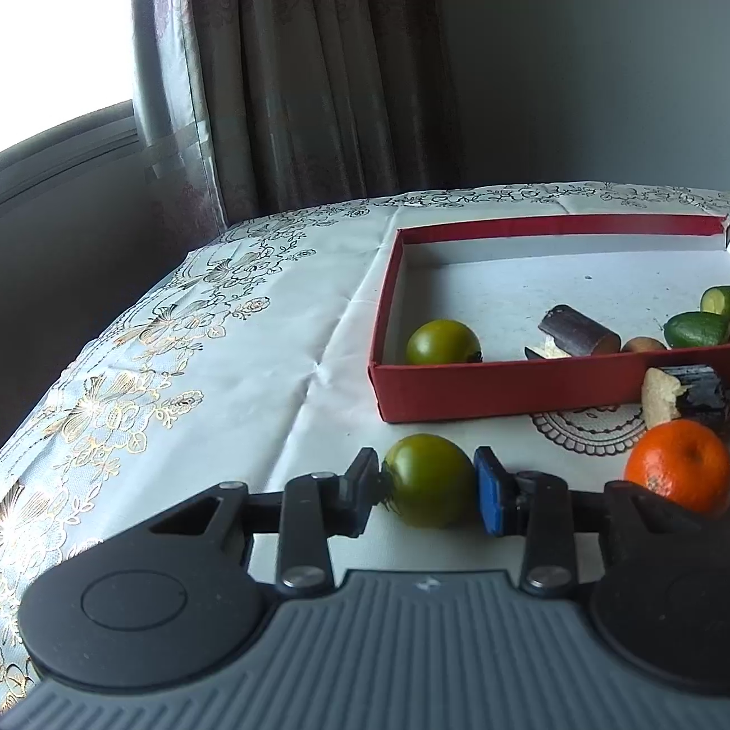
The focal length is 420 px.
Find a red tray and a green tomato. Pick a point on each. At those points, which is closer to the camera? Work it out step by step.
Red tray: at (552, 388), depth ≈ 17.9 cm
Green tomato: at (431, 480), depth ≈ 13.3 cm
Compare the depths: 13.3 < 17.9
Answer: green tomato
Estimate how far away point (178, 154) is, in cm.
56.8
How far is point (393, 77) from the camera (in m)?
0.971
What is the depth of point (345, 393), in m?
0.223
